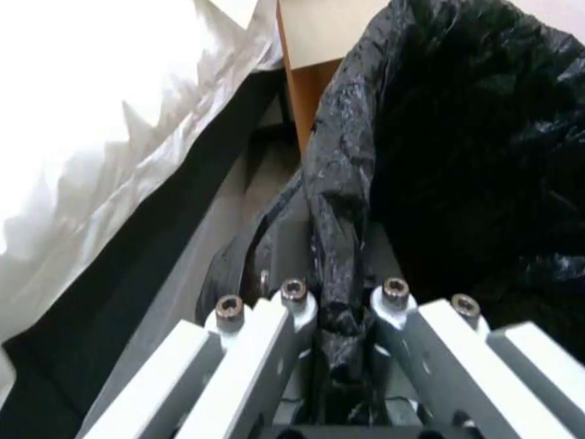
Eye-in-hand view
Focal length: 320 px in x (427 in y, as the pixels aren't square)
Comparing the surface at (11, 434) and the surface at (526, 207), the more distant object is the surface at (11, 434).
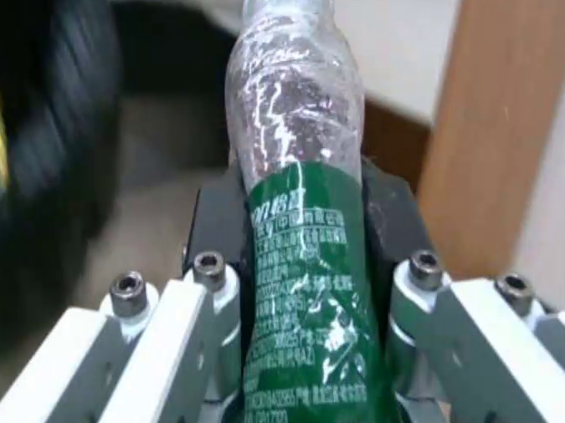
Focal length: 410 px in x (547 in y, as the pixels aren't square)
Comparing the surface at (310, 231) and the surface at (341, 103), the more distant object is the surface at (341, 103).
